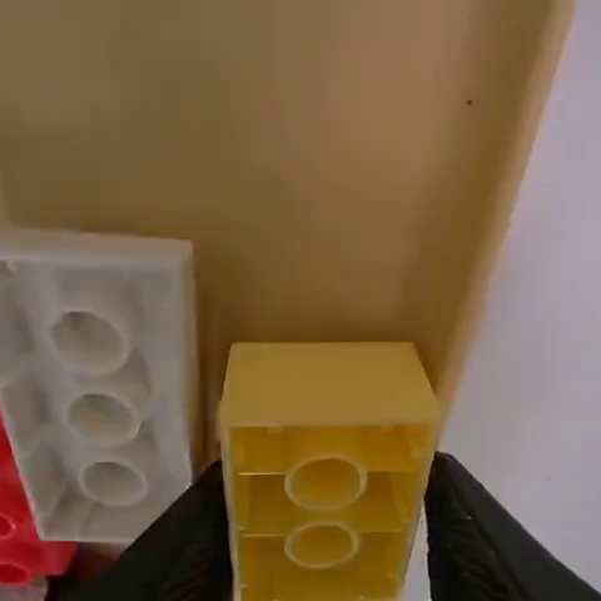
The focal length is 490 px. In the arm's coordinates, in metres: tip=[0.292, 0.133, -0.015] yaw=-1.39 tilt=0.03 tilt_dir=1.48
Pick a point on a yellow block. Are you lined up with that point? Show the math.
Yellow block: pixel (333, 387)
Spot straight below the gripper: (333, 482)
Offset right in the picture ≈ 0.000 m
Offset up in the picture ≈ 0.029 m
Picture right, in the arm's axes = (cos(yaw), sin(yaw)) = (cos(-1.39), sin(-1.39)) = (0.180, -0.984)
Picture up, in the arm's axes = (-sin(yaw), cos(yaw)) = (0.984, 0.180)
Move = offset right × picture right + offset up × picture up = 0.000 × (0.180, -0.984) + 0.029 × (0.984, 0.180) = (0.029, 0.005) m
Target = tip + move = (0.292, 0.133) + (0.029, 0.005) = (0.321, 0.138) m
Distance to move = √(0.029² + 0.005²) = 0.029 m
Lined up (within 0.02 m)? 0.029 ≥ 0.02, so no
